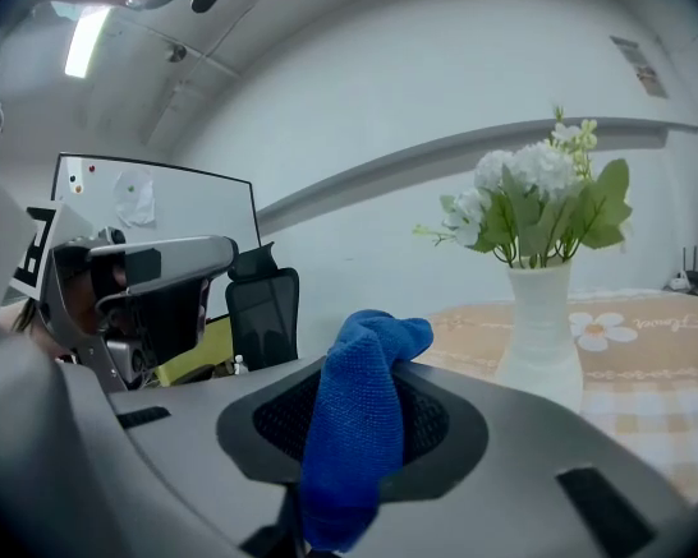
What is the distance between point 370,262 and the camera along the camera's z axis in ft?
3.880

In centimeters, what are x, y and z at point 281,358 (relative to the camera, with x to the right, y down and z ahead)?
(-31.9, 37.6, 86.4)

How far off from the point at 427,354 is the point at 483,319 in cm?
20.0

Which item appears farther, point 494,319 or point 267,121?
point 267,121

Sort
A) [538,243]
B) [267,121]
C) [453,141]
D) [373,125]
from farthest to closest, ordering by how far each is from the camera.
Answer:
[267,121], [373,125], [453,141], [538,243]

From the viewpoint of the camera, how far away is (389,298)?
1170mm

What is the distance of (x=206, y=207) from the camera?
970 mm

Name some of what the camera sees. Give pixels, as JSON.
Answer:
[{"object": "cloth", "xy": [356, 432]}]

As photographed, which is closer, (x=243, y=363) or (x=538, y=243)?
(x=538, y=243)

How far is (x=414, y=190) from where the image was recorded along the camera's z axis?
98.1 centimetres

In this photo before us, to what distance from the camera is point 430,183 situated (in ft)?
3.068

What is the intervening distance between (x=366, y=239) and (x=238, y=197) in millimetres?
950

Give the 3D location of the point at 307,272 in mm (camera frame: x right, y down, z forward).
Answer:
(-308, -46, 1412)

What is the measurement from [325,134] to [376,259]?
83.9cm

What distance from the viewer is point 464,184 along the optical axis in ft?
2.811

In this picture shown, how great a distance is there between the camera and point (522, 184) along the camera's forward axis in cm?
8.5

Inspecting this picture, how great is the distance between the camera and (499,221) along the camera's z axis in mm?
118

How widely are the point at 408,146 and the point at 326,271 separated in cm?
92.2
